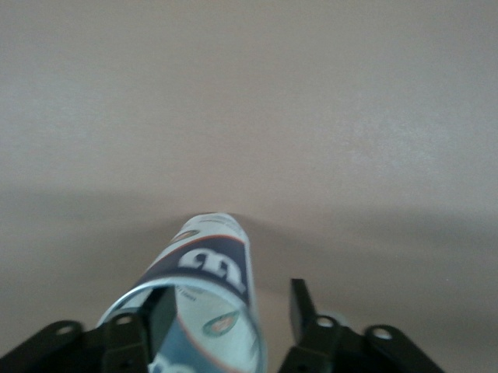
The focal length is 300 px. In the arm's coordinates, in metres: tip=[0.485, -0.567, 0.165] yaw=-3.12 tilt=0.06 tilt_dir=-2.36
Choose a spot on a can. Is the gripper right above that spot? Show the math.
Can: pixel (207, 260)
Where the gripper would land: (235, 238)
Error right in the image ≈ -0.012 m
Error up in the image ≈ 0.025 m (as if seen from straight overhead; perspective puts the point's pixel below the landing spot)
Image right, in the arm's axes = (cos(yaw), sin(yaw)) = (cos(-3.12), sin(-3.12)) = (-1.000, -0.022)
Image up, in the arm's axes = (-sin(yaw), cos(yaw)) = (0.022, -1.000)
Move = error right · image right + error up · image up = -0.012 · (-1.000, -0.022) + 0.025 · (0.022, -1.000) = (0.013, -0.025) m
New position = tip + move = (0.485, -0.567) + (0.013, -0.025) = (0.498, -0.592) m
Distance to move = √(0.013² + (-0.025)²) = 0.028 m
Lined up (within 0.02 m)? 0.028 ≥ 0.02, so no
